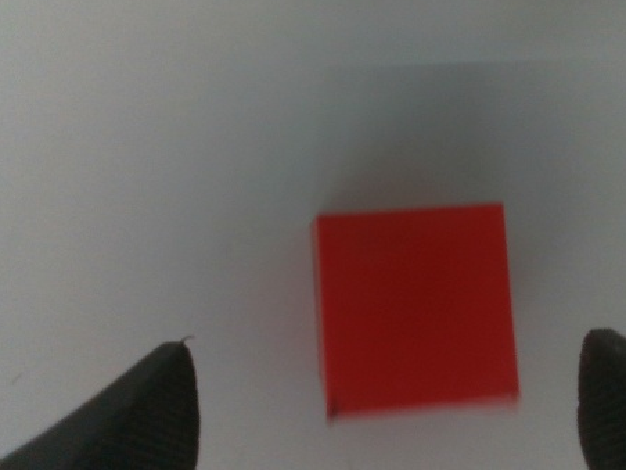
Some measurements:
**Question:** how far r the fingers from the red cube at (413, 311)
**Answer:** 47 millimetres

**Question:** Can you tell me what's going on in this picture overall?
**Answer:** A bright red block with a square face sits on a plain, pale surface, with a soft shadow beside it. Dark, rounded gripper fingers poke in at the lower left and right edges. The picture is slightly blurry and there's little else in view.

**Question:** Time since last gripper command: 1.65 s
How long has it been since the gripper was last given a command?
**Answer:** 1.65 s

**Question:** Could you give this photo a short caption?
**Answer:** A red block sits on a pale surface between two dark gripper fingers.

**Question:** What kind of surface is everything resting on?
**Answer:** A plain, pale grey or white surface

